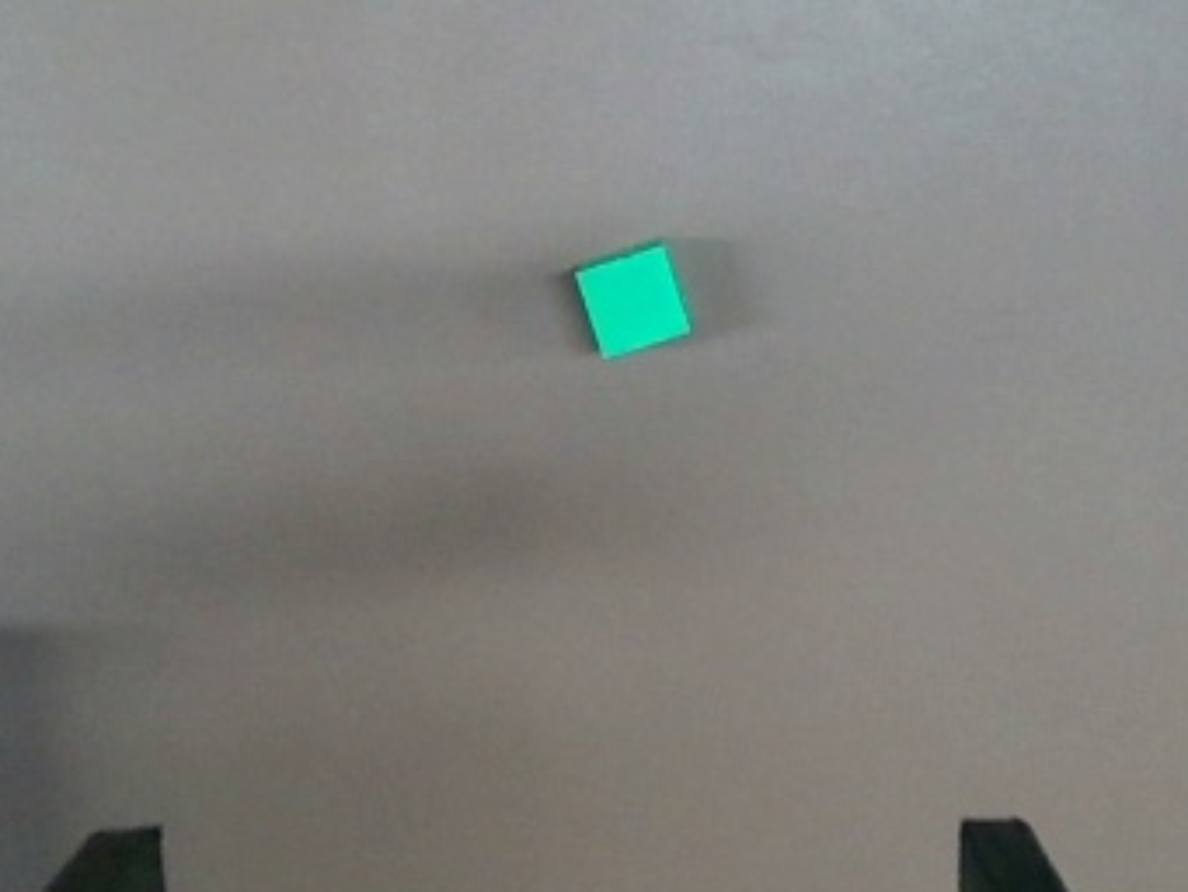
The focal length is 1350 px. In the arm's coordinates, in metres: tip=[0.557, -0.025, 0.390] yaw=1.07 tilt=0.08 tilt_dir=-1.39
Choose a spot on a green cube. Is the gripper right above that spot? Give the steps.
Green cube: pixel (632, 301)
Where the gripper would land: (677, 344)
Offset right in the image ≈ -0.016 m
Offset up in the image ≈ 0.021 m
Image right, in the arm's axes = (cos(yaw), sin(yaw)) = (cos(1.07), sin(1.07)) = (0.480, 0.877)
Image up, in the arm's axes = (-sin(yaw), cos(yaw)) = (-0.877, 0.480)
Move = offset right × image right + offset up × image up = -0.016 × (0.480, 0.877) + 0.021 × (-0.877, 0.480) = (-0.026, -0.004) m
Target = tip + move = (0.557, -0.025) + (-0.026, -0.004) = (0.531, -0.029) m
Length of the move = √((-0.026)² + (-0.004)²) = 0.026 m
Lined up (within 0.02 m)? 0.026 ≥ 0.02, so no
